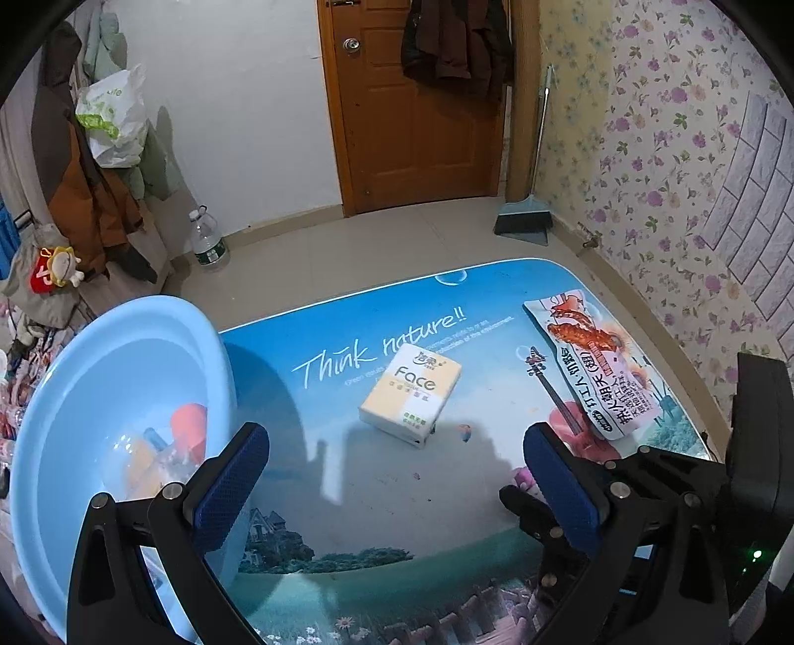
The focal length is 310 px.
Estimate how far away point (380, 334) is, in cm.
25.9
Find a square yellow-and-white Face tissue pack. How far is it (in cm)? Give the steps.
Position in the image: (403, 404)
Endpoints: (380, 377), (442, 408)
Size in the image = sqrt((442 - 380)^2 + (408 - 377)^2) = 69 px
Real size: about 4.5 cm
Distance = focal length * real size / size in the image = 310 * 4.5 / 69 = 20.2 cm
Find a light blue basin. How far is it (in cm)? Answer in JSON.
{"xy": [150, 356], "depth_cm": 17.7}
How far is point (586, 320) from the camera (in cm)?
24.3
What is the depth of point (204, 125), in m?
0.890
